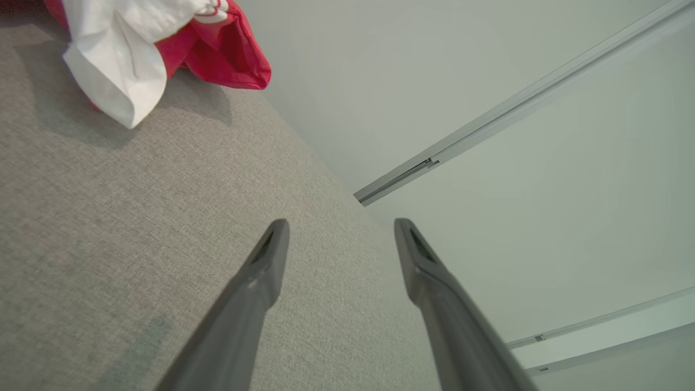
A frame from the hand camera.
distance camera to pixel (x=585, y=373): 95.7 centimetres
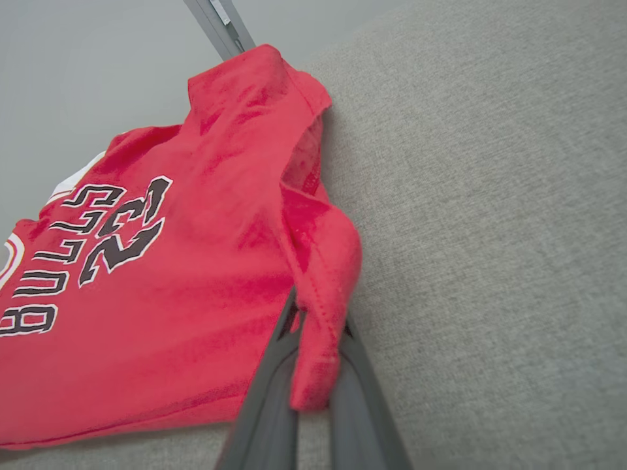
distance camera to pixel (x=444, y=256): 12.3 centimetres
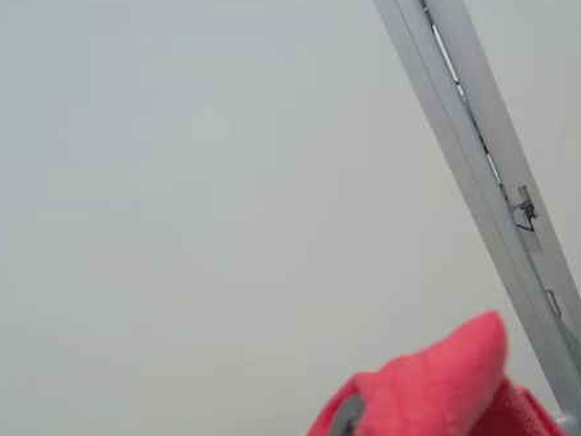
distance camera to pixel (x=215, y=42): 70.0 centimetres
